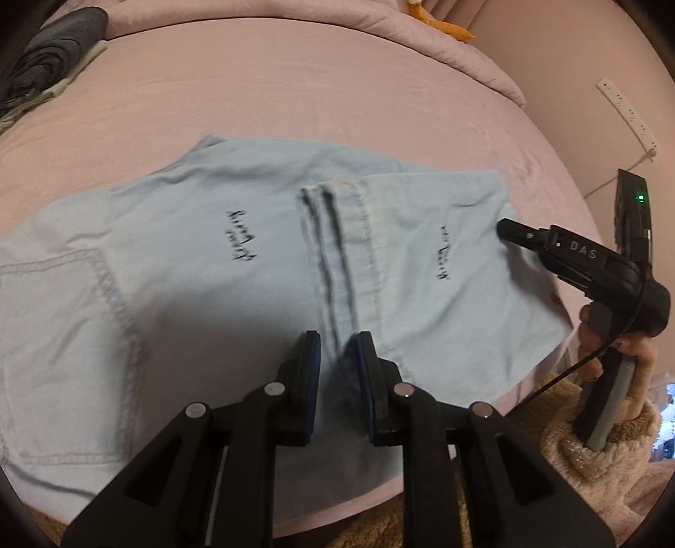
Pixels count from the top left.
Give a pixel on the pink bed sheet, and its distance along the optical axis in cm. 295,105, 19.0 cm
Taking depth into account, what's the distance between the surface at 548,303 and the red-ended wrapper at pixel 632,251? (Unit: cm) I can't answer that: there isn't a red-ended wrapper in the photo.
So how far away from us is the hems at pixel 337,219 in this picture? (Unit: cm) around 13.2 cm
